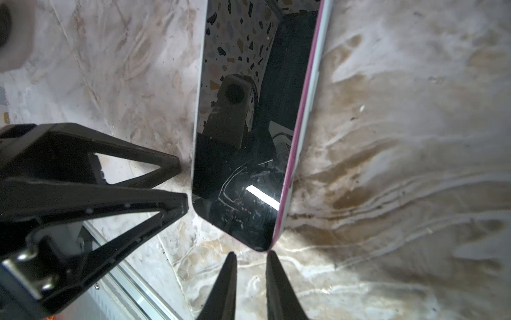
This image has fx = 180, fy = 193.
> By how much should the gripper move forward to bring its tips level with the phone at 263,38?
About 57 millimeters along the axis.
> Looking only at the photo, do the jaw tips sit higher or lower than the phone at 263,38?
In the photo, the jaw tips appear lower than the phone at 263,38.
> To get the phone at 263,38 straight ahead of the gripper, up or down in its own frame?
Move up.
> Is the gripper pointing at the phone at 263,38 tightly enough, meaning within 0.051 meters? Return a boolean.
False
